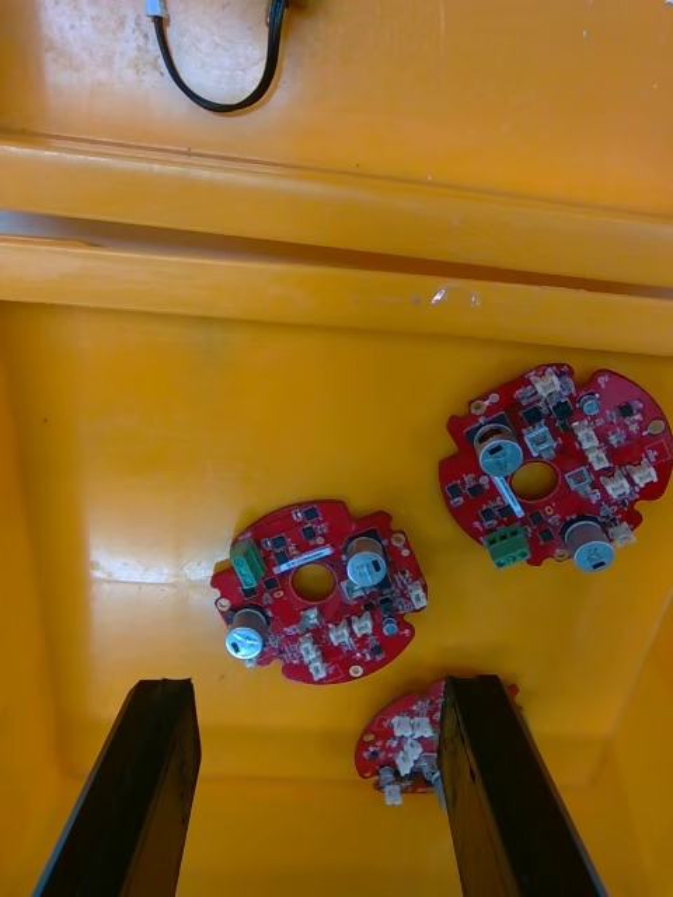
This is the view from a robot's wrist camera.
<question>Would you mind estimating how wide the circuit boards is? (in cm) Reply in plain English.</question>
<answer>My estimate is 9 centimetres.</answer>
